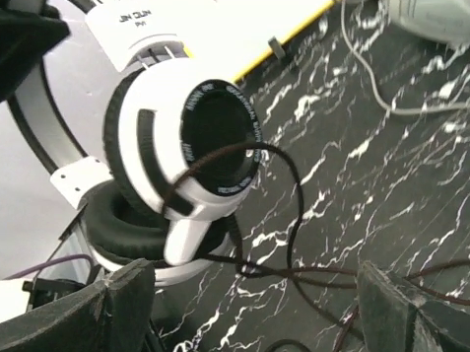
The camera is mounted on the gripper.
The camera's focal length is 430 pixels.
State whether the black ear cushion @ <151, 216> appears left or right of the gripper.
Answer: left
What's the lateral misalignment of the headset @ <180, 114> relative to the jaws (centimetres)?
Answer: 4.0cm to the left
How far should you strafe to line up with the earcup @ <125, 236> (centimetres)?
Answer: 8.5cm to the left
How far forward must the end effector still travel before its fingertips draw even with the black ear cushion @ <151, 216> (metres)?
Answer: ~0.083m
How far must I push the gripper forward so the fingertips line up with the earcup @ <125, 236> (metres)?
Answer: ~0.082m
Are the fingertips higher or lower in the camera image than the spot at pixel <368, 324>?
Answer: higher
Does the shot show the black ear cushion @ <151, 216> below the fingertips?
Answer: no
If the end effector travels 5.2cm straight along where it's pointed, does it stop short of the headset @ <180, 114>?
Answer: yes
